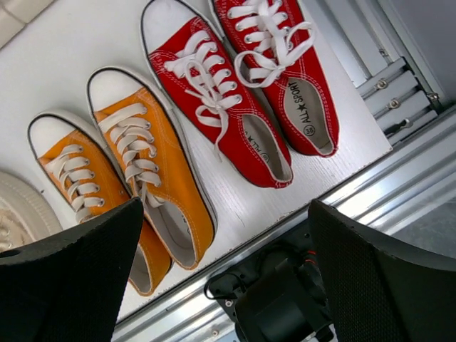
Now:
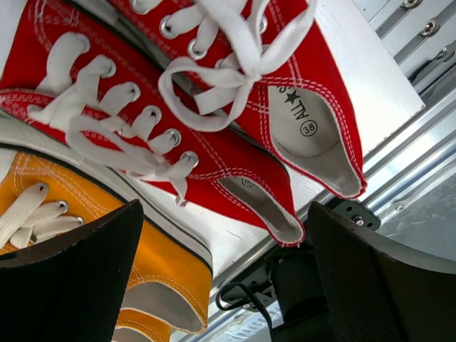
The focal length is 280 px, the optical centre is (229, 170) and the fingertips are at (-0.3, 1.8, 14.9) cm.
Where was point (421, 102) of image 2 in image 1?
[389, 145]
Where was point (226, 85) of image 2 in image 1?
[267, 67]
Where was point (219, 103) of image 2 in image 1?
[261, 76]
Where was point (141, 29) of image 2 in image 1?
[235, 38]
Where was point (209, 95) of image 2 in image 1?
[257, 70]
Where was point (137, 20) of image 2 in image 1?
[235, 33]
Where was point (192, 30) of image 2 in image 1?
[258, 42]
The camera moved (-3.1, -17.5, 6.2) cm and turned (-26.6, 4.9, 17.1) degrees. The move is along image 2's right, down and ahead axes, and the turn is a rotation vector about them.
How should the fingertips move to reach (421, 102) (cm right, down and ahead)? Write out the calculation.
Match in image 1: (389, 145)
Lens distortion: small
Without the rotation = (389, 145) rotated by (26.6, -4.9, -17.1) degrees = (350, -51)
Parallax in y = -51 − 102 = -153 px
Pixels from centre = -51 − 170 = -221 px
Depth = (focal length × move down − pixels from centre × move ahead) ÷ parallax = (280 × (-17.5) − (-221) × 6.2) ÷ (-153) = (-4900 − (-1370.2)) ÷ (-153) = -3529.8 ÷ (-153) = 23.1 cm
Right of the camera ≈ 16.1 cm
Down from the camera ≈ -5.7 cm
Offset = (right, down, depth) − fingertips = (16.1, -5.7, 23.1) − (-0.3, 1.8, 14.9) = (16.4, -7.5, 8.2) cm
Is that point where the fingertips would close? no
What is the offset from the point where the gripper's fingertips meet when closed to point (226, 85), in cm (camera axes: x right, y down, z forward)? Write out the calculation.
Match in image 1: (267, 67)
Lens distortion: small
Without the rotation = (267, 67) rotated by (26.6, -4.9, -17.1) degrees = (184, -131)
Parallax in y = -131 − 85 = -216 px
Pixels from centre = -131 − 170 = -301 px
Depth = (focal length × move down − pixels from centre × move ahead) ÷ parallax = (280 × (-17.5) − (-301) × 6.2) ÷ (-216) = (-4900 − (-1866.2)) ÷ (-216) = -3033.8 ÷ (-216) = 14.0 cm
Right of the camera = (x − centre x) × depth ÷ focal length = (226 − 229) × 14.0 ÷ 280 = -0.1 cm
Down from the camera = (y − centre y) × depth ÷ focal length = (85 − 170) × 14.0 ÷ 280 = -4.2 cm
Offset = (right, down, depth) − fingertips = (-0.1, -4.2, 14.0) − (-0.3, 1.8, 14.9) = (0.2, -6.0, -0.9) cm
Is that point where the fingertips would close? no
